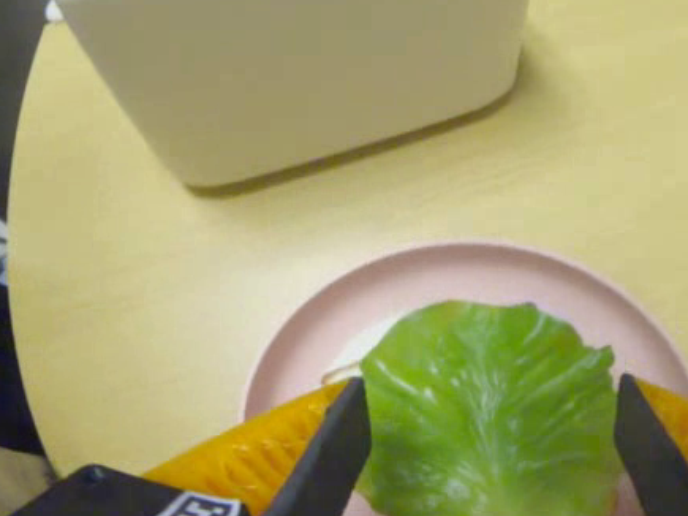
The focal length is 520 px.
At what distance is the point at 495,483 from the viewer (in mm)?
132

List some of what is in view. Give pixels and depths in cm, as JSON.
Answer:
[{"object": "crinkled green lettuce leaf", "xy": [489, 439], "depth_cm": 13.8}, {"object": "cream-coloured two-slot toaster", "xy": [302, 19], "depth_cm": 18.6}, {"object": "round pale-yellow wooden table", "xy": [657, 138], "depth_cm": 27.2}, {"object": "round pink plate", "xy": [435, 280], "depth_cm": 23.7}]

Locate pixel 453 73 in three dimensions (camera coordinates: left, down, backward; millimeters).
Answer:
(-52, -107, -243)

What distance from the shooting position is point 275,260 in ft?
0.90

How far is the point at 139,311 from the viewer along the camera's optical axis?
10.81 inches

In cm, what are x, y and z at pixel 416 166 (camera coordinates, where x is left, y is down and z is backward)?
(-4.0, -5.8, -28.6)

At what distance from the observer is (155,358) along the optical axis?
264 mm

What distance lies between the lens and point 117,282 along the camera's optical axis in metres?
0.28

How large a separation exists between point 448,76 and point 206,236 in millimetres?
164

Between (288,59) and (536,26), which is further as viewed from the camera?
(536,26)

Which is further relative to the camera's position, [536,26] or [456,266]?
[536,26]

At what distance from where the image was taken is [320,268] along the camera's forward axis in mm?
268

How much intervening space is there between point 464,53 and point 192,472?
0.23m

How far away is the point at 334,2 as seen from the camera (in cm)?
18.0

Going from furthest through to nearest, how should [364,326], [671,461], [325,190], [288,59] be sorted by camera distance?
[325,190], [364,326], [288,59], [671,461]

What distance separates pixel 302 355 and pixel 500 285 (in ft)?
0.32

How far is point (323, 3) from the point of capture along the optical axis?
7.08 inches

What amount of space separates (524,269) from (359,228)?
0.09 metres
